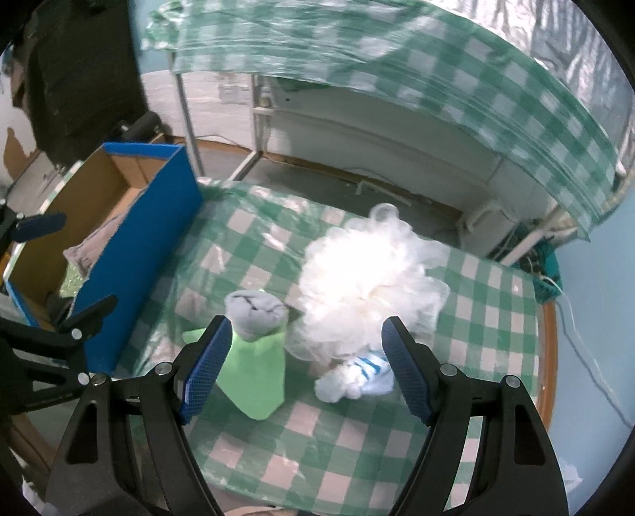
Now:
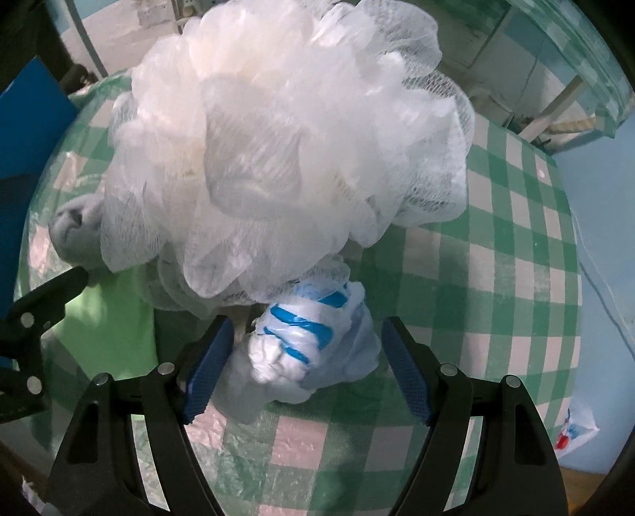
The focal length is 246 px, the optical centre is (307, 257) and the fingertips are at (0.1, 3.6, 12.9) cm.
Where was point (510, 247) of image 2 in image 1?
[480, 340]
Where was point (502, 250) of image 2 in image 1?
[473, 342]
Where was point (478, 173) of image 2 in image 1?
[465, 296]
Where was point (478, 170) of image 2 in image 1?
[466, 294]
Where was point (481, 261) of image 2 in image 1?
[458, 348]
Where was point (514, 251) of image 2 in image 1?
[482, 343]
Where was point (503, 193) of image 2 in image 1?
[480, 307]
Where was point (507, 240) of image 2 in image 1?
[478, 337]
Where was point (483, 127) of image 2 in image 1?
[474, 264]
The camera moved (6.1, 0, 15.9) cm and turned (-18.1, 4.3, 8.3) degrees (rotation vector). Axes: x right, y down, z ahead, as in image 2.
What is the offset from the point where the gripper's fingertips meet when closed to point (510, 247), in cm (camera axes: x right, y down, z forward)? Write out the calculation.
Same point in image 1: (480, 340)
Lens distortion: too large to triangulate
Estimated depth ≈ 16.6 cm
Right of the camera ≈ 18.5 cm
Down from the camera ≈ -0.9 cm
Offset = (right, down, depth) − fingertips = (18.5, -0.9, 16.6) − (0.1, 3.6, 12.9) = (18.4, -4.5, 3.7) cm
Between the fingers? no
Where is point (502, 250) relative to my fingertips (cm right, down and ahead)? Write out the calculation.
Same point in image 1: (473, 342)
Lens distortion: too large to triangulate
Estimated depth ≈ 16.5 cm
Right of the camera ≈ 17.0 cm
Down from the camera ≈ -0.6 cm
Offset = (right, down, depth) − fingertips = (17.0, -0.6, 16.5) − (0.1, 3.6, 12.9) = (16.9, -4.2, 3.6) cm
Between the fingers? no
